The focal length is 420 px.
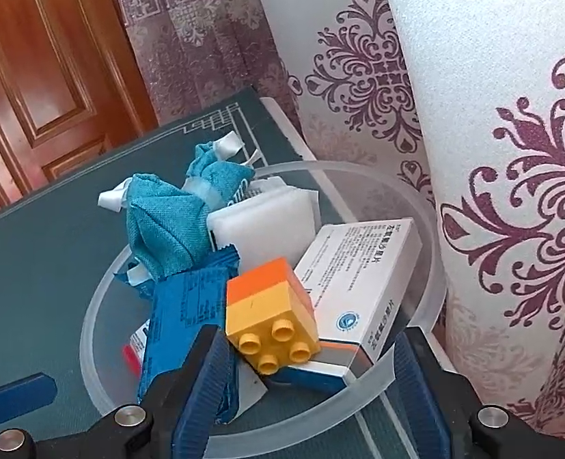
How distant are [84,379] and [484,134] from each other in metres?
0.227

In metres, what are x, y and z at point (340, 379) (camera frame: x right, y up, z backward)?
(0.024, -0.063, -0.167)

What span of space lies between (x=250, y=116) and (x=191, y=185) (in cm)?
30.2

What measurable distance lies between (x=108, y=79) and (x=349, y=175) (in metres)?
0.805

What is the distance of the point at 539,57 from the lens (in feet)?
0.308

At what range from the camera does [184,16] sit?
521 mm

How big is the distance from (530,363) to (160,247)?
0.646 feet

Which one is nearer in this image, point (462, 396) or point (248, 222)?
point (462, 396)

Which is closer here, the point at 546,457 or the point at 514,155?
the point at 546,457

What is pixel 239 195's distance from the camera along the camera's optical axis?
10.50 inches

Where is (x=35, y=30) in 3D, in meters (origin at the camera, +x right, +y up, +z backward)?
(-0.576, 0.452, -0.767)

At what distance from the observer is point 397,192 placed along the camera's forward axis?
255mm

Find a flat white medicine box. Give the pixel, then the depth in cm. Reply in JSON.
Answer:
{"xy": [362, 275], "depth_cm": 20.9}

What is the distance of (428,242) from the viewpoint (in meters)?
0.216

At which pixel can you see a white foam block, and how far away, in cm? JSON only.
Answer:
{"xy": [268, 219], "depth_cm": 23.3}

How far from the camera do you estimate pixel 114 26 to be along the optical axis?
2.699ft

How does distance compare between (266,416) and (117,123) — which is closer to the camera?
(266,416)

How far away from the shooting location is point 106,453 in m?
0.067

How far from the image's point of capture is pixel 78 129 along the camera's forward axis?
2.993ft
